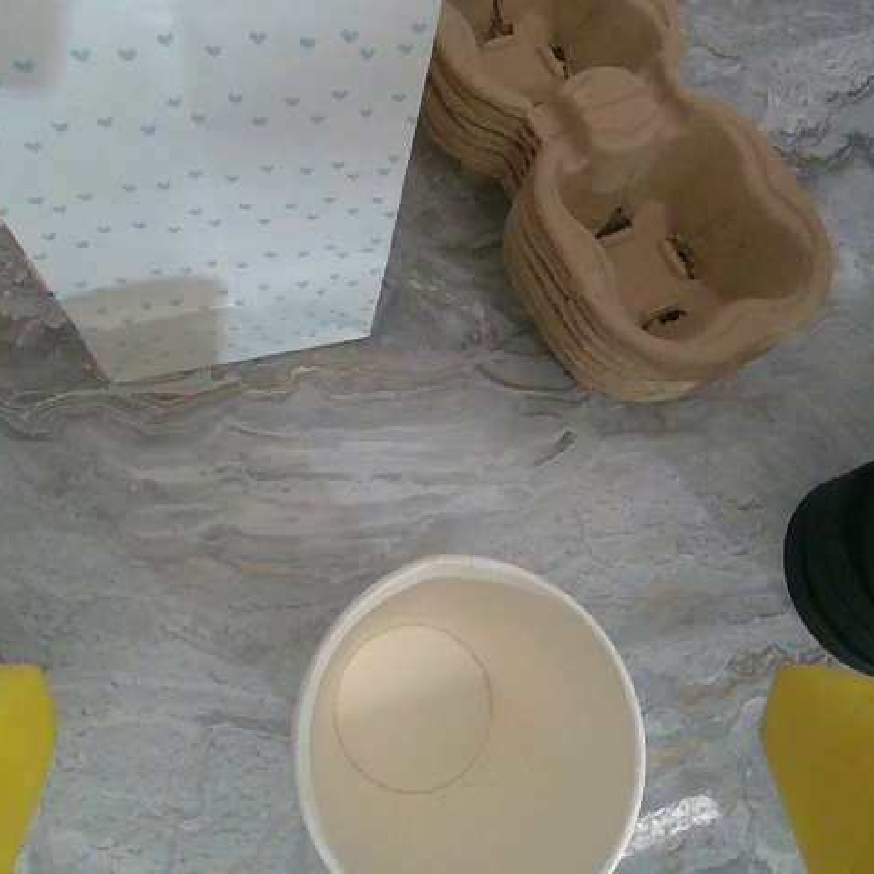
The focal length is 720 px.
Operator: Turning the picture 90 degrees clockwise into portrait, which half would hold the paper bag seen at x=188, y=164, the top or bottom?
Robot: Top
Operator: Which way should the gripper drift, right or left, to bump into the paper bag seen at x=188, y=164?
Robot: Left
